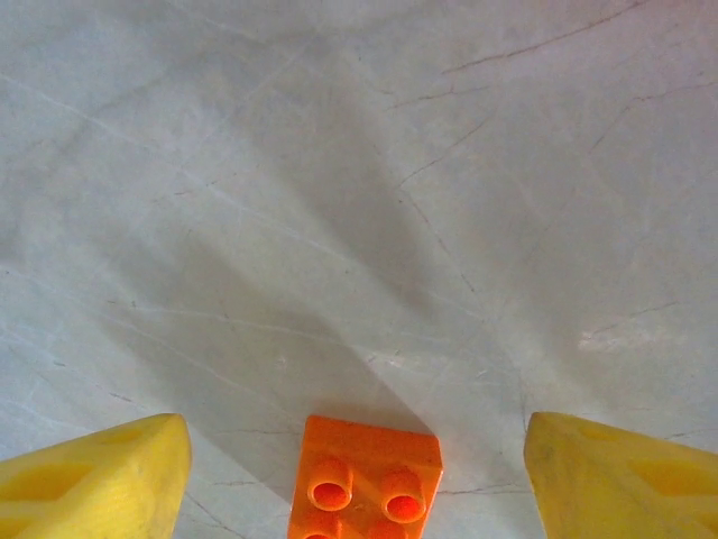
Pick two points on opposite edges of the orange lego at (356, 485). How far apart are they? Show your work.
Real size ≈ 3.1 cm
Endpoints: (296, 476), (433, 498)
Size in the image = √((433 - 296)² + (498 - 476)²) = 139 px
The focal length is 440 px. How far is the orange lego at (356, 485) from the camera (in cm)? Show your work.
Distance from the camera = focal length · real size / size in the image = 440 · 3.1 / 139 = 9.8 cm
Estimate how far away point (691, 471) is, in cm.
6.8
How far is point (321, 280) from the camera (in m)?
0.090
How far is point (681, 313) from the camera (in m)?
0.089
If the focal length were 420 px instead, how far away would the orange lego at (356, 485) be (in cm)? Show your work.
Distance from the camera = focal length · real size / size in the image = 420 · 3.1 / 139 = 9.4 cm
